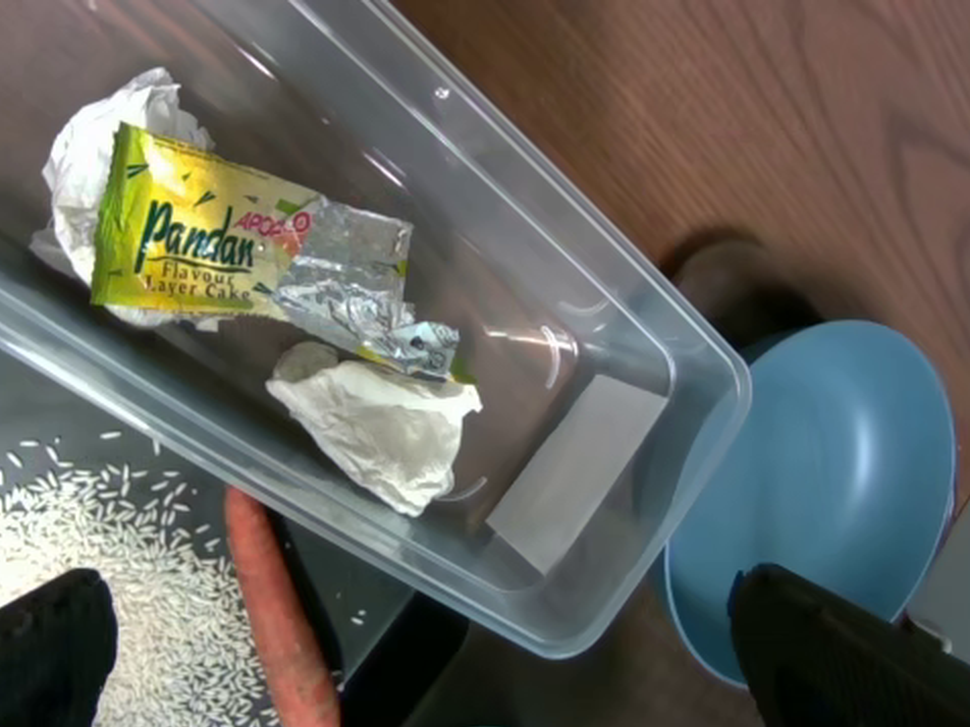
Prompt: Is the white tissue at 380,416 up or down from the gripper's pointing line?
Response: down

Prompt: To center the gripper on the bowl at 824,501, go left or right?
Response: right

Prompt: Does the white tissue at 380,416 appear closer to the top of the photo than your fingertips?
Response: yes

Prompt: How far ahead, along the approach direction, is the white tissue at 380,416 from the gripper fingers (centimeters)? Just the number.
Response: 15.6

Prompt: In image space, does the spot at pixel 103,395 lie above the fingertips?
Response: yes

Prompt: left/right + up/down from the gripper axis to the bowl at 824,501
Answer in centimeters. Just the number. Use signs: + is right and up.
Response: 25.0, -18.0

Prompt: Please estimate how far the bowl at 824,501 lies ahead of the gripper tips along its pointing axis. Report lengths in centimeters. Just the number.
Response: 25.7

